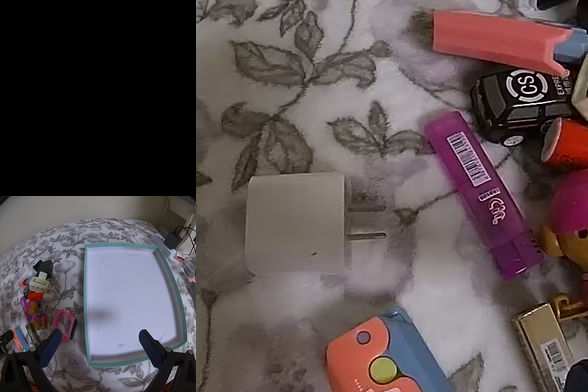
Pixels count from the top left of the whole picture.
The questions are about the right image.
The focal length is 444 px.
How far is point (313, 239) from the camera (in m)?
0.174
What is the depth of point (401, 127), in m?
0.209
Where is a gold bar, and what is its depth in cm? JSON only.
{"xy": [554, 390], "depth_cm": 15.6}
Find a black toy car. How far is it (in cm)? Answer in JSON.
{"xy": [521, 101], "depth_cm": 17.9}
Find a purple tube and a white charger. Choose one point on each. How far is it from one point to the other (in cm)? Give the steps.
Purple tube: at (482, 195), depth ≈ 18.6 cm
White charger: at (295, 223), depth ≈ 17.6 cm
Offset across the image ≈ 7.9 cm
Depth offset = 18.6 - 17.6 = 1.0 cm
Straight-line distance = sqrt(offset across the image^2 + depth offset^2) = sqrt(7.9^2 + 1.0^2) = 8.0 cm
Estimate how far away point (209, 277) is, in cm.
20.2
